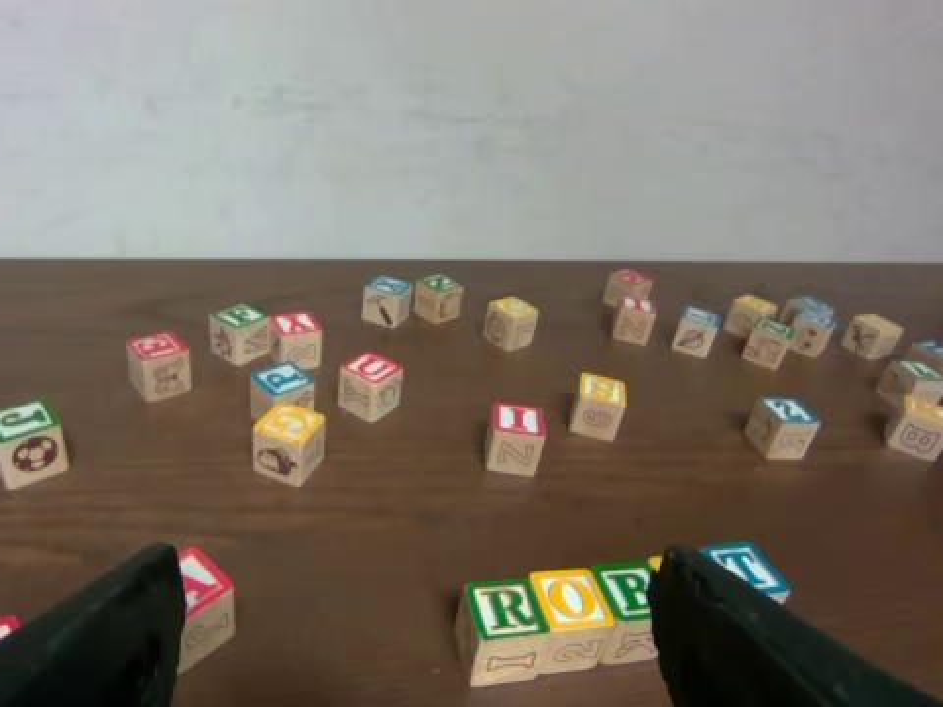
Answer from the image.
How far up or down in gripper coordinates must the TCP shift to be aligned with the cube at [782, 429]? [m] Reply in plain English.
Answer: Go 0.15 metres down.
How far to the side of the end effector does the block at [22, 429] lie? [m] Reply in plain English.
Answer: Estimate: 0.20 metres to the left.
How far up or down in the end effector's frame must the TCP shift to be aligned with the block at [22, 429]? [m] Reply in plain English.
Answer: Shift 0.10 metres down.
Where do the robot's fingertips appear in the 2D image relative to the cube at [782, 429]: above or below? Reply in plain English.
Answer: The robot's fingertips appear below the cube at [782, 429] in the 2D image.
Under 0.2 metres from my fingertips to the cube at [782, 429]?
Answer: No
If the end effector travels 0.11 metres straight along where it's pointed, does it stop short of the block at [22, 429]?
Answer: Yes
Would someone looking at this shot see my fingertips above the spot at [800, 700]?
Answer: Yes.
